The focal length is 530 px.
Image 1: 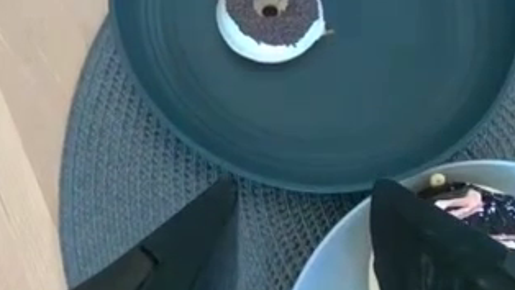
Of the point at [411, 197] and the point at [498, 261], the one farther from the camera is the point at [411, 197].
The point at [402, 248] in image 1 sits 8.7 cm from the camera.
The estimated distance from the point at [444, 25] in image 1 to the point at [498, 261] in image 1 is 21.6 cm.
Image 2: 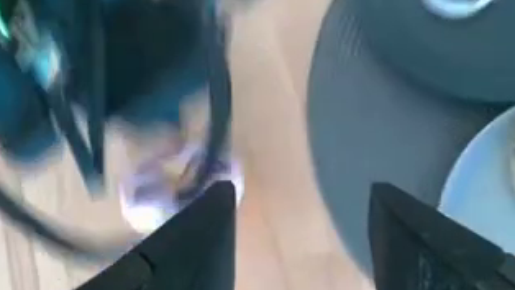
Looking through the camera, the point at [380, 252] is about 9.8 cm away.
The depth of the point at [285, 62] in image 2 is 40.6 cm.
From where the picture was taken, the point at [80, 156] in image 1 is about 25.4 cm away.
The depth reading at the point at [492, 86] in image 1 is 24.5 cm.
